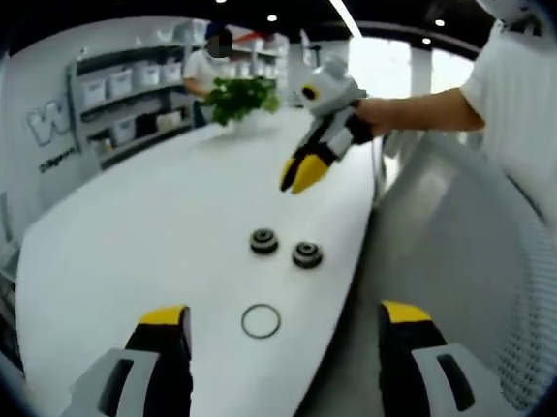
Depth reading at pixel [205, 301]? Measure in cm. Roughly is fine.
The camera is 23 cm from pixel [205, 301].

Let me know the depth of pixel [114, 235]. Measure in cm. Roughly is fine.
About 35 cm from the camera.

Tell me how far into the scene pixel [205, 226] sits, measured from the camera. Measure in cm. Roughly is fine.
Around 36 cm.

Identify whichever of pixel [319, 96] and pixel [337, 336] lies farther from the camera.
I'd go with pixel [319, 96].

